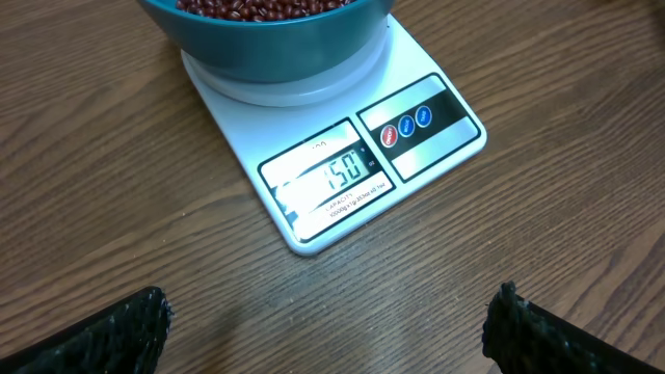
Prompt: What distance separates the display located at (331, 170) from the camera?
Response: approx. 20.8 cm

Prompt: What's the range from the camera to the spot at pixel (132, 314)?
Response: approx. 7.9 cm

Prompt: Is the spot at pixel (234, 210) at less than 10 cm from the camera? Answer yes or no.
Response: no

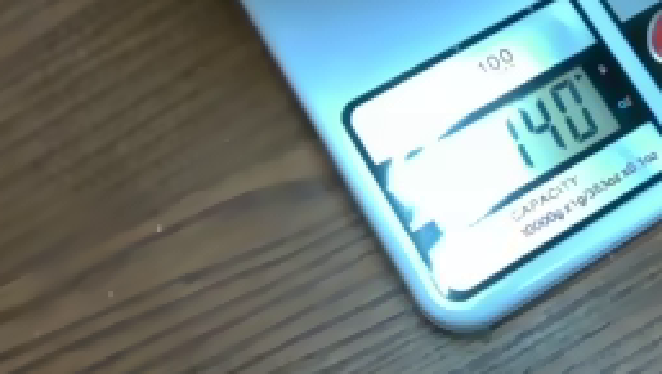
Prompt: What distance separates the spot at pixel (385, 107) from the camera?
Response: approx. 20.8 cm

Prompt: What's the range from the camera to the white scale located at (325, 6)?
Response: approx. 22.0 cm

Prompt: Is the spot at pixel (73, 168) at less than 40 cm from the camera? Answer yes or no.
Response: yes

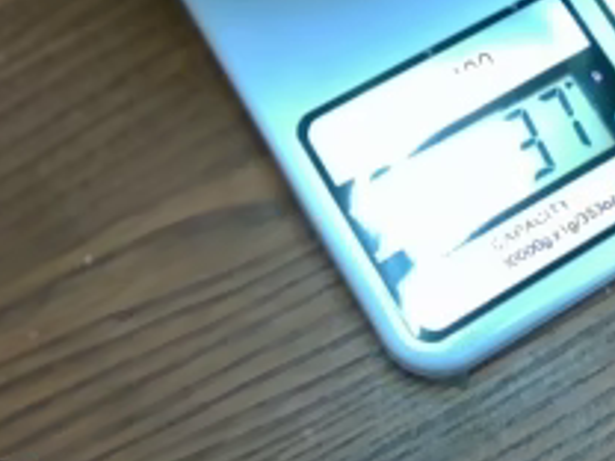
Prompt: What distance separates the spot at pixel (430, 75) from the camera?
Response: approx. 20.7 cm

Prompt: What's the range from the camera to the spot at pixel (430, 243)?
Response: approx. 19.9 cm

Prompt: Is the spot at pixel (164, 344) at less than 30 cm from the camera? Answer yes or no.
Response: yes

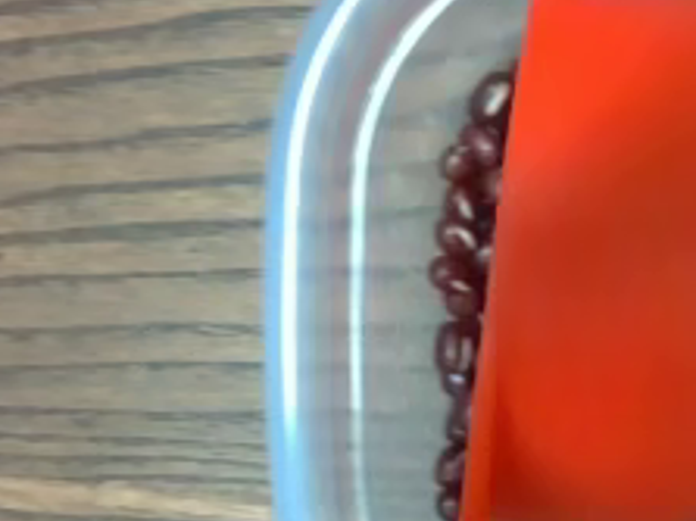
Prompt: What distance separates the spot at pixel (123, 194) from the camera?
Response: approx. 20.7 cm

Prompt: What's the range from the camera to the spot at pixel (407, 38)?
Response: approx. 18.6 cm

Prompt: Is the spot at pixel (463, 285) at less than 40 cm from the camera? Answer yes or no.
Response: yes

